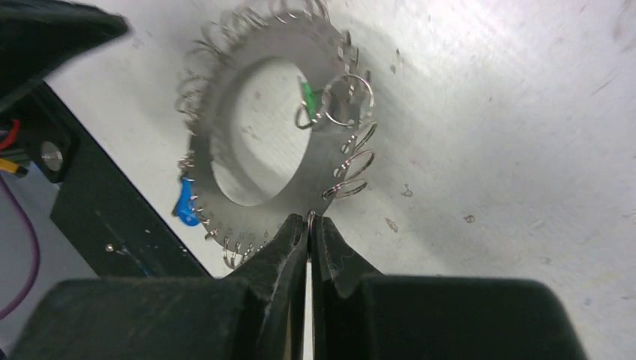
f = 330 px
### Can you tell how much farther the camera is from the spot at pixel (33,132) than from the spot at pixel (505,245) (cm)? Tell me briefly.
About 15 centimetres.

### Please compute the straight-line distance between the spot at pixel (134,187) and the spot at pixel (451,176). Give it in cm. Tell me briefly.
About 27 centimetres, straight-line.

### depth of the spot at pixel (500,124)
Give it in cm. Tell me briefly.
Roughly 17 centimetres from the viewpoint.

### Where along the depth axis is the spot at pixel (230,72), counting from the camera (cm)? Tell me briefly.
Somewhere near 22 centimetres.

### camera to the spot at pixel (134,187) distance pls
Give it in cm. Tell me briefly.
30 centimetres, roughly.

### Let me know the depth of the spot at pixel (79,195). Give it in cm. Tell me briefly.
Roughly 33 centimetres.

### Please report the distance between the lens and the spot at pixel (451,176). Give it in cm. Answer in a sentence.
Its depth is about 18 centimetres.

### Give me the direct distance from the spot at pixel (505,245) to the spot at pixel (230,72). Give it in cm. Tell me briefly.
About 20 centimetres, straight-line.

